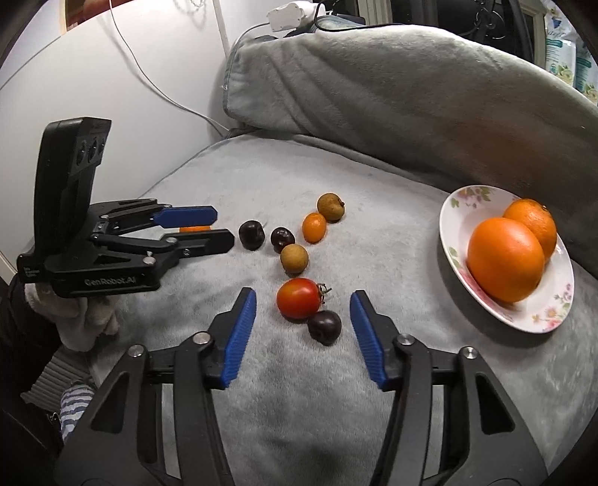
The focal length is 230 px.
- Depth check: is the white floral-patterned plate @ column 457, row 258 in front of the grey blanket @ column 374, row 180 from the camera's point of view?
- yes
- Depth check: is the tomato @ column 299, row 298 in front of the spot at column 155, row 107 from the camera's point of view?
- yes
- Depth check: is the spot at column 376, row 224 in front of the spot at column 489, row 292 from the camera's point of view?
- no
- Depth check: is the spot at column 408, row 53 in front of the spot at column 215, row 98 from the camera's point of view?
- yes
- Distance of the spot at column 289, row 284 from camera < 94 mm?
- no
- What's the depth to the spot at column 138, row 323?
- 173 mm
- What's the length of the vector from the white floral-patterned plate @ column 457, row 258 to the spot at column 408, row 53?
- 212 mm
